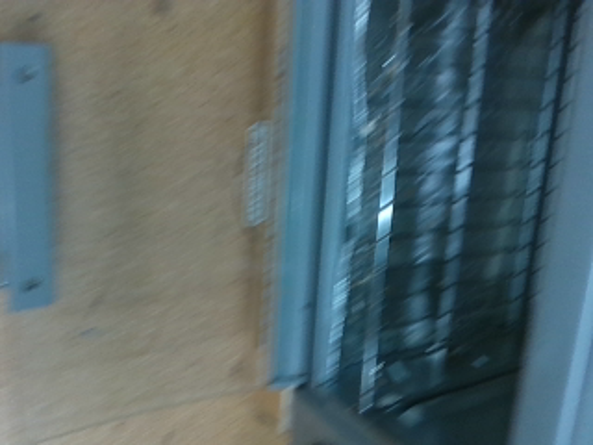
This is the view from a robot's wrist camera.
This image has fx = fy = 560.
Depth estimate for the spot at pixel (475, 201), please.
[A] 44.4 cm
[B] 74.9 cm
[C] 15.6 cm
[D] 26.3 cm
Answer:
A
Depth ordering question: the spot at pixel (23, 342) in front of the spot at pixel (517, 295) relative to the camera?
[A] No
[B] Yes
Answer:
B
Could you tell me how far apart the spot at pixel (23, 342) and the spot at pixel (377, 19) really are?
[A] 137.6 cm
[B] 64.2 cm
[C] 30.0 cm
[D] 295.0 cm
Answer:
C
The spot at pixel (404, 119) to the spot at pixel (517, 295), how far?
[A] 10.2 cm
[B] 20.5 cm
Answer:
B
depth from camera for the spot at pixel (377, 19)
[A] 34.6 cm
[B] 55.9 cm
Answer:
A
